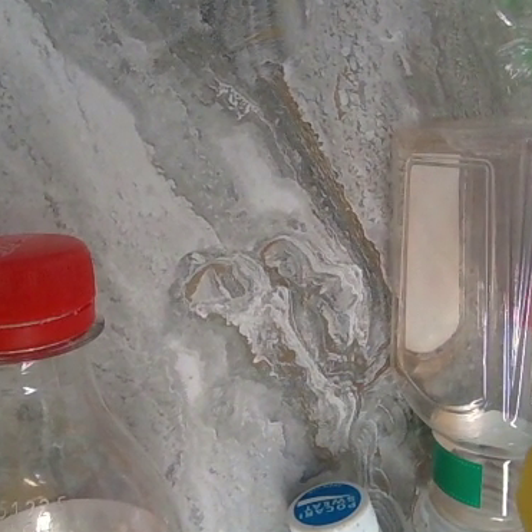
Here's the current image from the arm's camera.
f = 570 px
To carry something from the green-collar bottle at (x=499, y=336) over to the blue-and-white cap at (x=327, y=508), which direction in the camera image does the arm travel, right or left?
left
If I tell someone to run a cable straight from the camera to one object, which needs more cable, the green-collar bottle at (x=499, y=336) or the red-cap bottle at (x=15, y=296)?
the green-collar bottle
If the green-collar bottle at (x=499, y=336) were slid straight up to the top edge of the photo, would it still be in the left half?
no
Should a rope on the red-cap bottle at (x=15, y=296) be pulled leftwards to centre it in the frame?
no
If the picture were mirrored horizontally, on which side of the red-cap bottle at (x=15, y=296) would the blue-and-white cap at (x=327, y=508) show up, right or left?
left
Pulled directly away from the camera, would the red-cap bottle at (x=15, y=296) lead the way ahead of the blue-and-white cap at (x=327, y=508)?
no
